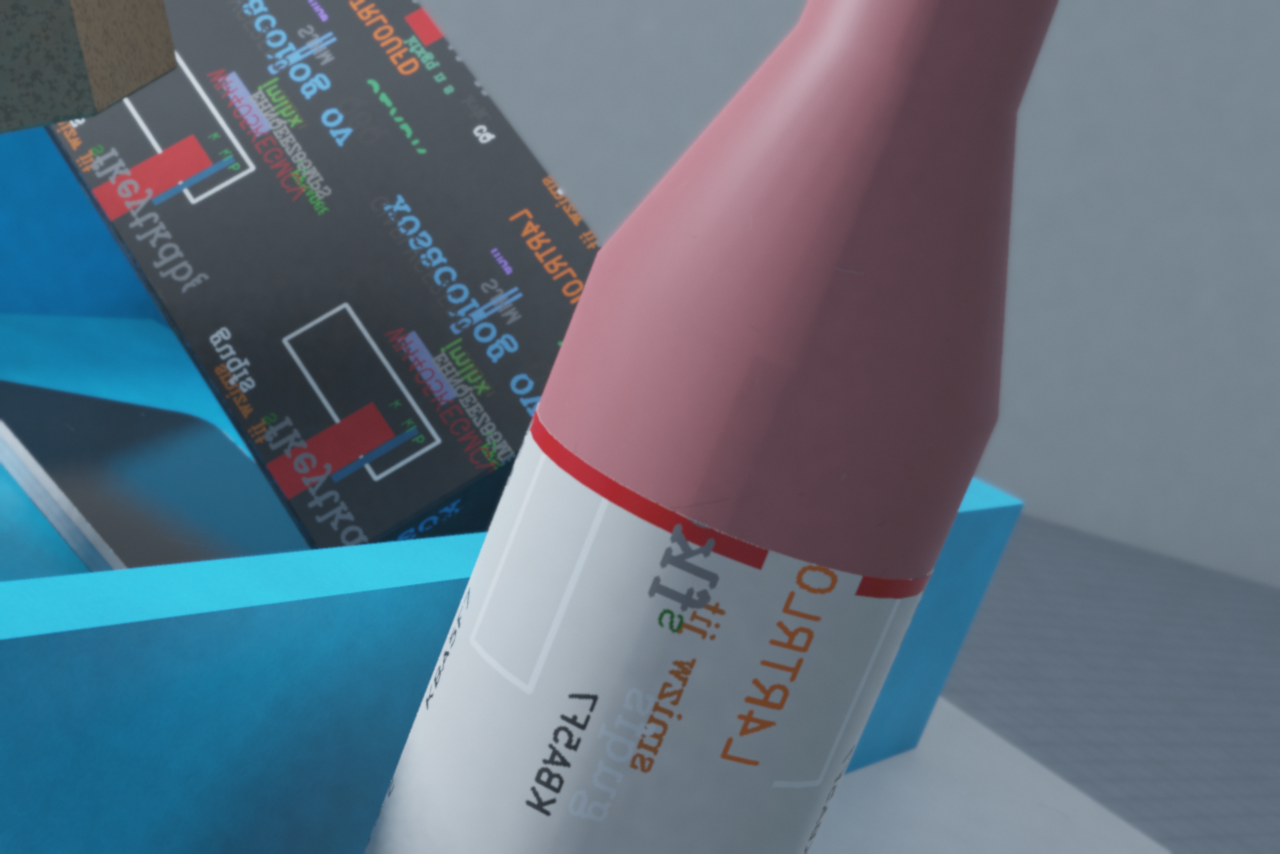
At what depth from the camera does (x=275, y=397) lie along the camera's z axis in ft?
1.64

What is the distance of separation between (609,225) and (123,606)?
3.69 m

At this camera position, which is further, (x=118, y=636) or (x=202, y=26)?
(x=202, y=26)

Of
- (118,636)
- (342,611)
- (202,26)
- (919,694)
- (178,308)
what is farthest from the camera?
(919,694)

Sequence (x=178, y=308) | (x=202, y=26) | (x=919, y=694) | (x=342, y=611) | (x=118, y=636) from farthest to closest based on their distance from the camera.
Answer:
(x=919, y=694)
(x=202, y=26)
(x=178, y=308)
(x=342, y=611)
(x=118, y=636)

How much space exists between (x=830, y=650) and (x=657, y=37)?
11.986 ft

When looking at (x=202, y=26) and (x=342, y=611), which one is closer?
(x=342, y=611)

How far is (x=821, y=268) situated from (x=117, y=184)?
28.5 cm

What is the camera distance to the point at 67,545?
51.6 centimetres

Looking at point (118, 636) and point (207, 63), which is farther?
point (207, 63)

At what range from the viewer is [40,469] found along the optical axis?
533mm

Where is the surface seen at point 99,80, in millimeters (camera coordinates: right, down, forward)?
(-102, -65, 425)

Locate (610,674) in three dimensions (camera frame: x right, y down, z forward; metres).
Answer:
(-0.004, 0.032, 0.295)

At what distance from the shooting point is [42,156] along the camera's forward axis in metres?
0.66

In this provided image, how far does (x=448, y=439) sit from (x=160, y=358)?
228 mm

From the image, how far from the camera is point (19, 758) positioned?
288 mm

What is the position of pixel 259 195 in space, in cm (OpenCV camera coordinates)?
(-8.8, -5.4, 52.5)

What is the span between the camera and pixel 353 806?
1.205 feet

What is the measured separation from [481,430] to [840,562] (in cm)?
21.0

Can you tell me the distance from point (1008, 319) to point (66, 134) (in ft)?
12.71

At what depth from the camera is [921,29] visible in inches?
11.36

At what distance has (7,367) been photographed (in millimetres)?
626

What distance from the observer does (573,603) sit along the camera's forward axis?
0.30 m
